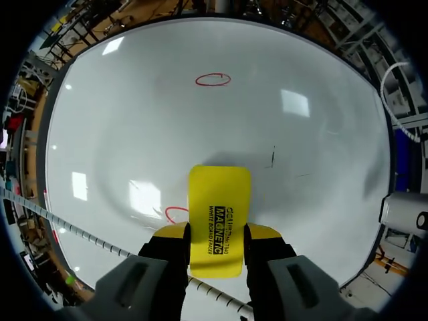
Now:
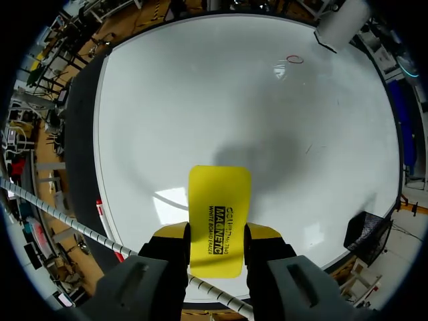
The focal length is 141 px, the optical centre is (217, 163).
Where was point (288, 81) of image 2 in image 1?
[174, 118]
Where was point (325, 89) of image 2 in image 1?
[250, 132]
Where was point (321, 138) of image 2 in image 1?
hidden
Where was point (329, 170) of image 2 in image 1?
hidden
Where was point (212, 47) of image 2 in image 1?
[119, 71]
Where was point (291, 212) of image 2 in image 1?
hidden
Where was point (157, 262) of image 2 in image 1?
on the gripper
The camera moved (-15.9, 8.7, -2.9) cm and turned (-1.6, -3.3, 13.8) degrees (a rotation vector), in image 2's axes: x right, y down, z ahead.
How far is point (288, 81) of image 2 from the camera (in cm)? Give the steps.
Match in image 1: (174, 118)
Lens distortion: too large to triangulate
Depth ≈ 17.2 cm
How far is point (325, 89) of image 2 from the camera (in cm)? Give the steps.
Match in image 1: (250, 132)
Lens distortion: too large to triangulate
Depth ≈ 17.1 cm
